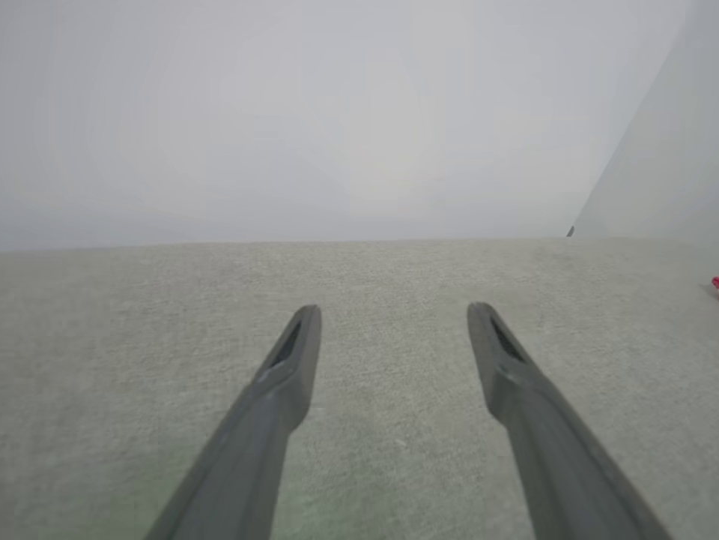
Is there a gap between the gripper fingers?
Yes, the two fingers are apart with open space between them.
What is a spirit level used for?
A spirit level is used to check whether a surface is level or upright.
Depth to the pale wall at (292, 113), please. [mm] Number only.
361
how far away is the surface at (340, 406) from the pale wall at (292, 113)
[mm] Number only.
293
dist the surface at (37, 430) to the surface at (697, 400)? [mm] Number only.
326
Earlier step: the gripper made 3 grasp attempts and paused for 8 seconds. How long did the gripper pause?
The gripper paused for 8 seconds.
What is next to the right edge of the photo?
A small red object
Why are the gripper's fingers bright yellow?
They aren't yellow; the gripper's fingers are grey.
The surface at (37, 430) nearer to the lens than the surface at (365, 338)? Return a boolean.
True
